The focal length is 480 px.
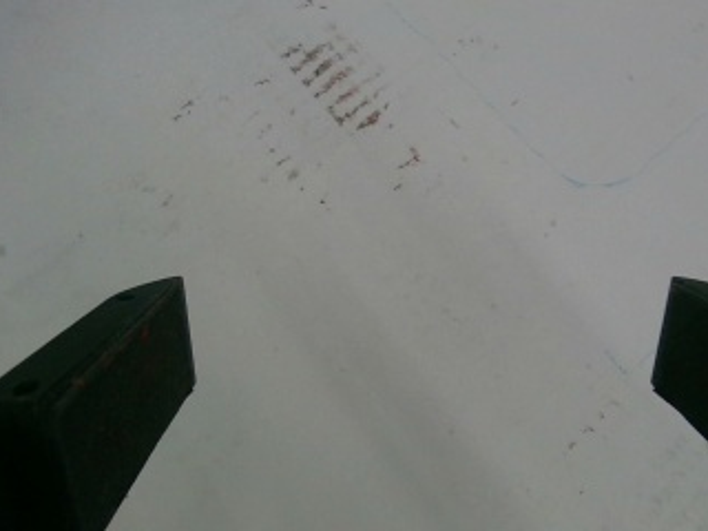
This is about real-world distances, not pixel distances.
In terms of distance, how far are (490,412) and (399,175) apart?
13.1 cm

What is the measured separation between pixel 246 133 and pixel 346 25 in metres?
0.094

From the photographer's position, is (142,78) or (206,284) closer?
(206,284)

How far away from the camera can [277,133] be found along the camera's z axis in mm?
272

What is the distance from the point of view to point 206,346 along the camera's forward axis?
0.240 metres

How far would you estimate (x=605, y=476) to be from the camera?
0.217 metres

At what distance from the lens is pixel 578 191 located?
0.846 ft

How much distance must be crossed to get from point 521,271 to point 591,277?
3.7 cm

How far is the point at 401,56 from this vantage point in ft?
0.937

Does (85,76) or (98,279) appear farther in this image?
(85,76)

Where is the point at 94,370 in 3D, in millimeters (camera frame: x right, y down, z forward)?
(-34, 14, 65)

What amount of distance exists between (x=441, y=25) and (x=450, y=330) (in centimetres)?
18.8

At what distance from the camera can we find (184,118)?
0.276 m

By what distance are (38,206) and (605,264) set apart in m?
0.303

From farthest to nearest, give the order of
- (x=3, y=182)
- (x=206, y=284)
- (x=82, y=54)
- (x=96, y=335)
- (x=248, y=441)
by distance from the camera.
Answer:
(x=82, y=54), (x=3, y=182), (x=206, y=284), (x=248, y=441), (x=96, y=335)

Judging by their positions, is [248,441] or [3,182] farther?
[3,182]

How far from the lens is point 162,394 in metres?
0.084

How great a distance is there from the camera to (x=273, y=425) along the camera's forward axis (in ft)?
0.748

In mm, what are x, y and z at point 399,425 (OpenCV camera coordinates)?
(22, 76, 226)

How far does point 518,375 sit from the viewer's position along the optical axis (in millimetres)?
231

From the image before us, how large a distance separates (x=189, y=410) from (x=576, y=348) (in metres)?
0.191

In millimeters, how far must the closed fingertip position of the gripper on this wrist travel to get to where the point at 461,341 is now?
135

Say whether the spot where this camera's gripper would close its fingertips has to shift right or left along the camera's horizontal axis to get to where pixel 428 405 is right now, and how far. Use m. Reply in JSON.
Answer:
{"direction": "right", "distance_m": 0.022}

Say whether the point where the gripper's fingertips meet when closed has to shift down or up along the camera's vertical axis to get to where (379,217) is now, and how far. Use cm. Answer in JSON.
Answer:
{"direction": "up", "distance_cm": 3.2}

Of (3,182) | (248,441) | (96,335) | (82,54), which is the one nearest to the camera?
(96,335)

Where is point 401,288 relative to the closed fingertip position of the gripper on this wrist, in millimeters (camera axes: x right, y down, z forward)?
(11, 5, 133)

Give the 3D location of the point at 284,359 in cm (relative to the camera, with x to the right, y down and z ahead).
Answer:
(-3.4, 4.6, 23.7)
